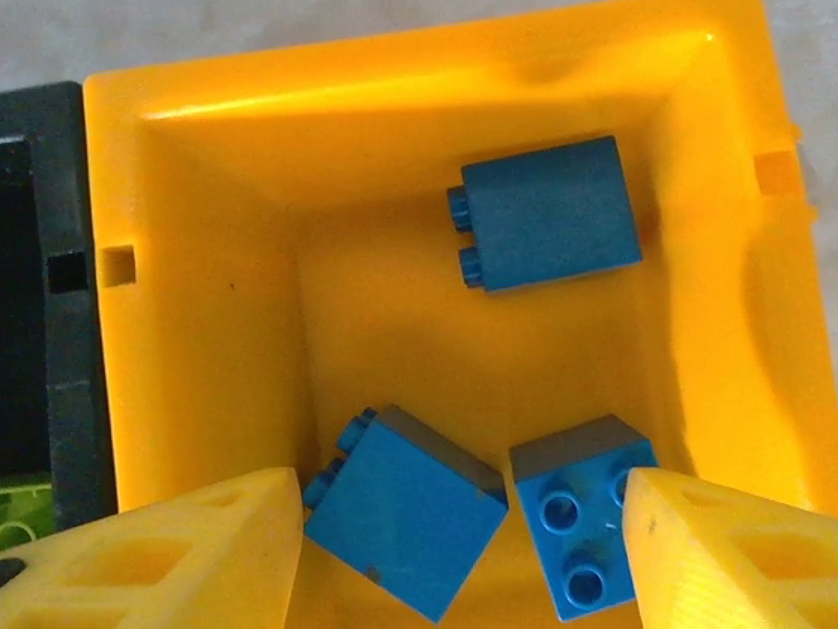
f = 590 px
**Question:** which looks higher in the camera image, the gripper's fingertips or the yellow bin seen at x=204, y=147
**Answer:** the yellow bin seen at x=204, y=147

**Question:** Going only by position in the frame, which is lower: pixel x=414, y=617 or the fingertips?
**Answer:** pixel x=414, y=617

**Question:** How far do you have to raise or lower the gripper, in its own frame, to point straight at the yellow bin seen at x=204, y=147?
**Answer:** 0.045 m up

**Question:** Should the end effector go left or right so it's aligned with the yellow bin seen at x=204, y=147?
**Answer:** left

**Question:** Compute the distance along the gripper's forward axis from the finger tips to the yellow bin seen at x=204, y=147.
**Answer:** 0.045 m

